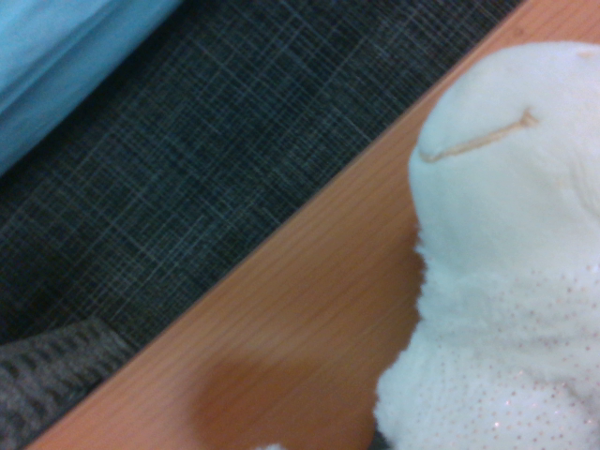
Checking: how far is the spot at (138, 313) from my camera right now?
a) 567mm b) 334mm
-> a
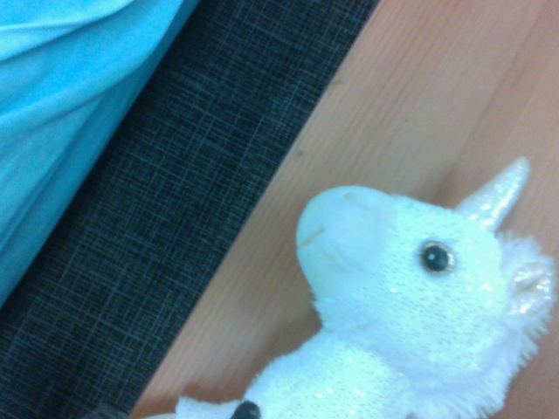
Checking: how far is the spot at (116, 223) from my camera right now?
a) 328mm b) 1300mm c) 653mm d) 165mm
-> c
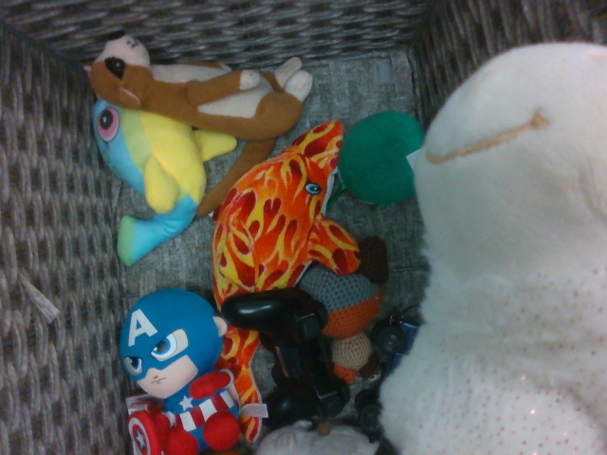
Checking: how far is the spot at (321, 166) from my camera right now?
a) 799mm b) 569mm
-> b
